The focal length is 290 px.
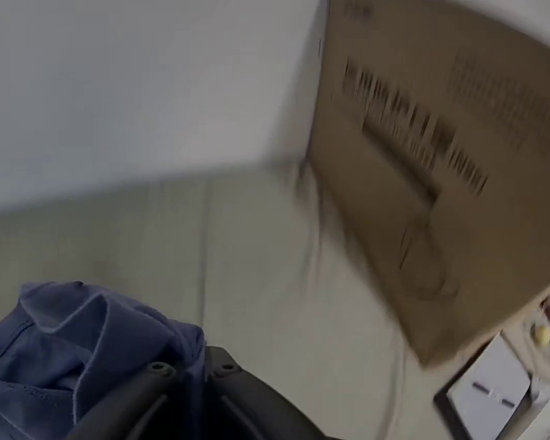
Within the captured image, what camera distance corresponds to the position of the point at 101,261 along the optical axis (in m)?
0.462

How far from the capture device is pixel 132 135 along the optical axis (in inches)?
22.40

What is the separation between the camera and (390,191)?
0.511m

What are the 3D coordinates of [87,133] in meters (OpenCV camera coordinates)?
(-0.389, -0.194, 0.515)

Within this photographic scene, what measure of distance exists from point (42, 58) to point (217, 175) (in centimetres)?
46.6

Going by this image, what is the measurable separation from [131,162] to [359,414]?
67.2cm

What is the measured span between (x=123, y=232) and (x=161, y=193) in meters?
0.135

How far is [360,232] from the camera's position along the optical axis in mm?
612

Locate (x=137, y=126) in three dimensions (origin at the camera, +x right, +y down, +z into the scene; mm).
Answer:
(-286, -206, 559)

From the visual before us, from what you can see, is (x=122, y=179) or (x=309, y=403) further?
(x=122, y=179)

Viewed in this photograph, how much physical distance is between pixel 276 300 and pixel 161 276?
19.9 centimetres

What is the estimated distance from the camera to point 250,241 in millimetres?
556

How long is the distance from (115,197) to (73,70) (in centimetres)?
29.6

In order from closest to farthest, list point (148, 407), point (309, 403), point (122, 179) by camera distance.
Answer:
point (148, 407)
point (309, 403)
point (122, 179)

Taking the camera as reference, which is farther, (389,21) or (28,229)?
(28,229)

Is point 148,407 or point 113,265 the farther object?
point 113,265

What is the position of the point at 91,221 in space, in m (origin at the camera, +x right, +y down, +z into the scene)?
(-0.376, 0.001, 0.524)

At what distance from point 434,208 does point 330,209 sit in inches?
10.71

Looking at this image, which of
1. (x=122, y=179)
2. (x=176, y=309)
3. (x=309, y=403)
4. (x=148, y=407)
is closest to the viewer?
(x=148, y=407)

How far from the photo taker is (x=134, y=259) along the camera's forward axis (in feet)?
1.575

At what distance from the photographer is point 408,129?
17.43 inches

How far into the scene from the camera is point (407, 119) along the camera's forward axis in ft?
1.436

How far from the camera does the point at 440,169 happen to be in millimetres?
395
